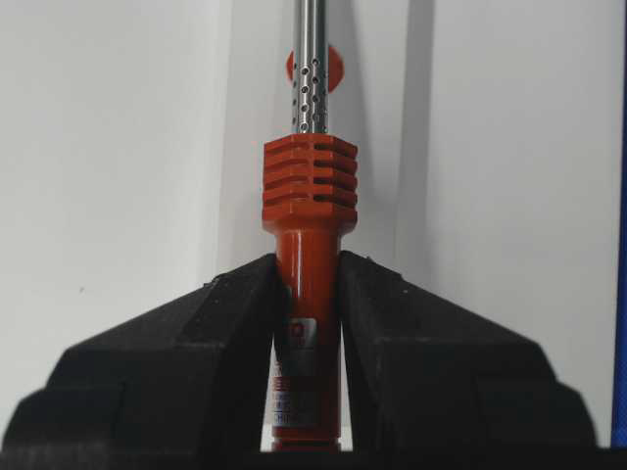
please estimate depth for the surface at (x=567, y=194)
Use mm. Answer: 226
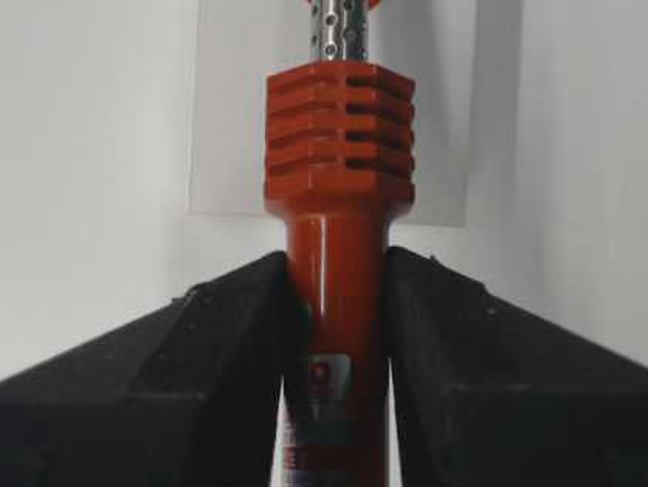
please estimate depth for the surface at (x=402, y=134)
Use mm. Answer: 156
